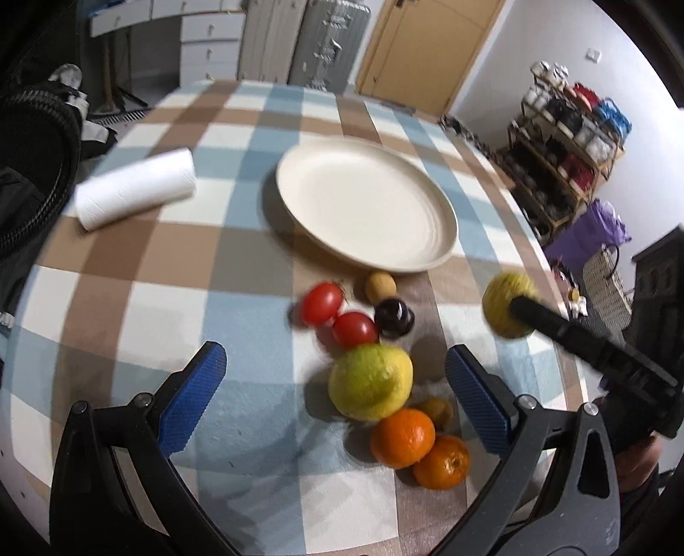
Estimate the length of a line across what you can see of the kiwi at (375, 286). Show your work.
Physical size ≈ 2.5 cm
Edge pixels: (364, 291), (394, 279)
Apparent size = √((394 - 364)² + (291 - 279)²) = 32 px
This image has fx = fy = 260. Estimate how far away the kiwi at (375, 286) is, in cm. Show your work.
Depth = focal length × physical size / apparent size = 260 × 2.5 / 32 = 20.3 cm
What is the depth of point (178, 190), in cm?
20.5
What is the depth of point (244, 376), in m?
0.157
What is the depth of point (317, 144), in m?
0.286
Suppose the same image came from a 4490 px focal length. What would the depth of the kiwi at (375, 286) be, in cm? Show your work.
Depth = focal length × physical size / apparent size = 4490 × 2.5 / 32 = 350.8 cm
